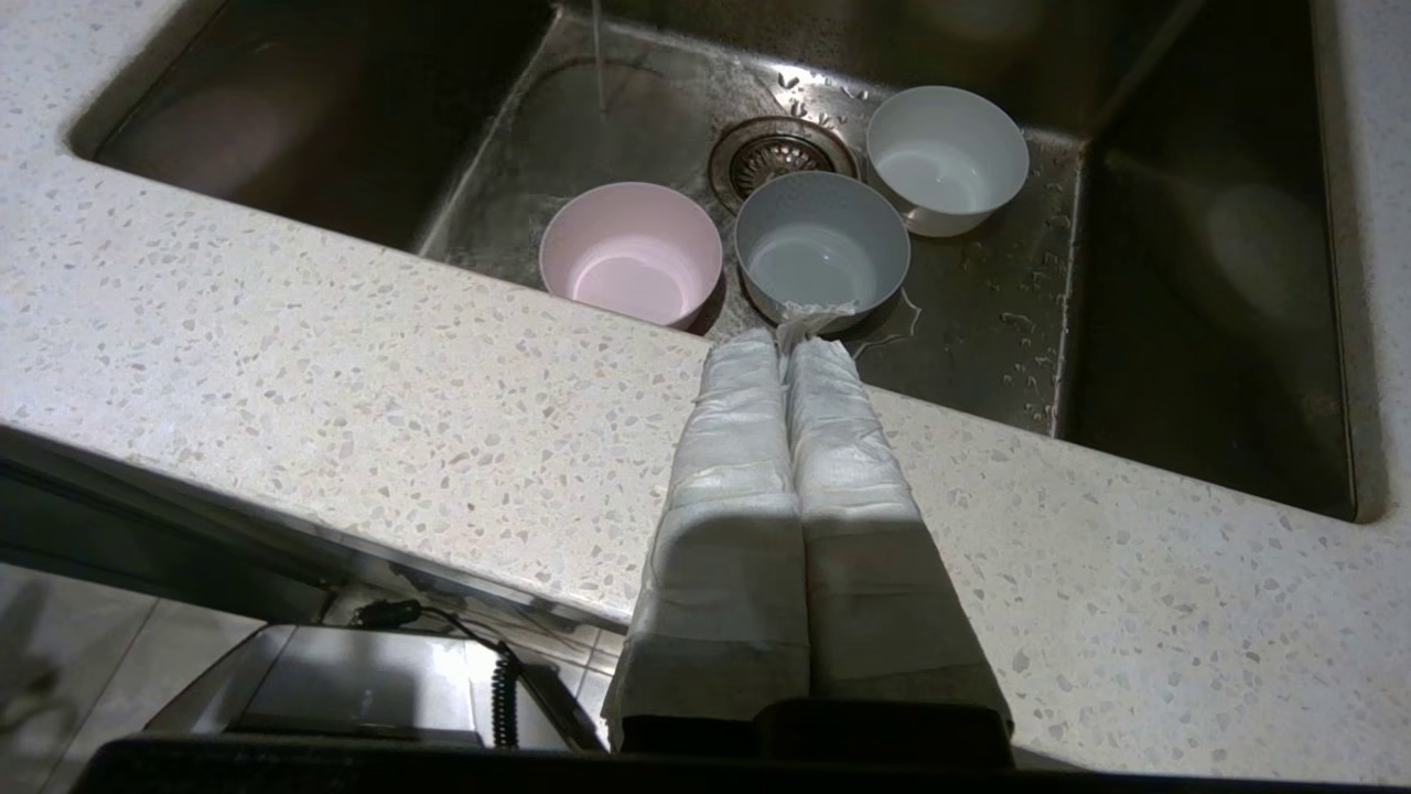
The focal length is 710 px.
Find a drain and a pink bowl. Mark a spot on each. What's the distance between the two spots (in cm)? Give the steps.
Drain: at (772, 147), depth ≈ 57.1 cm
Pink bowl: at (629, 246), depth ≈ 51.8 cm
Gap across the image ≈ 14.3 cm
Depth gap = 57.1 − 51.8 = 5.3 cm
Distance = √(gap across the image² + depth gap²) = √(14.3² + 5.3²) = 15.3 cm
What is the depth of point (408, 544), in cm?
22.2
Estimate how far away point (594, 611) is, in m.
0.22
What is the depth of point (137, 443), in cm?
22.9
